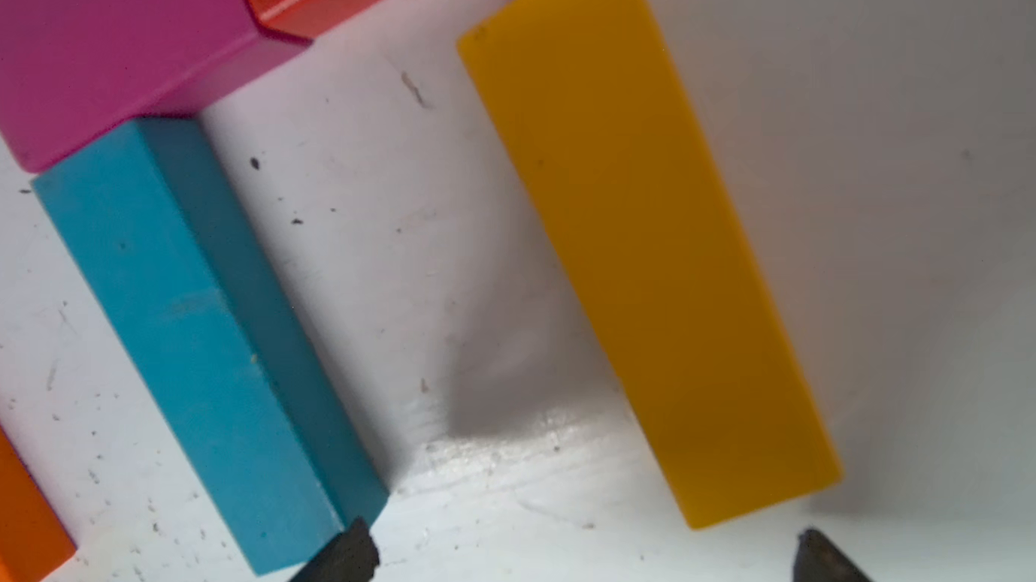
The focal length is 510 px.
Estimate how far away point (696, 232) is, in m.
0.080
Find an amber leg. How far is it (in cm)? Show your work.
Pixel: (644, 228)
Endpoints: (568, 278), (734, 206)
Span in the image = sqrt((734 - 568)**2 + (278 - 206)**2) = 181 px
True span ~ 2.8 cm
Depth = focal length * true span / span in the image = 510 * 2.8 / 181 = 7.9 cm
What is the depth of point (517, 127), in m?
0.081
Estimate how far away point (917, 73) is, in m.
0.082
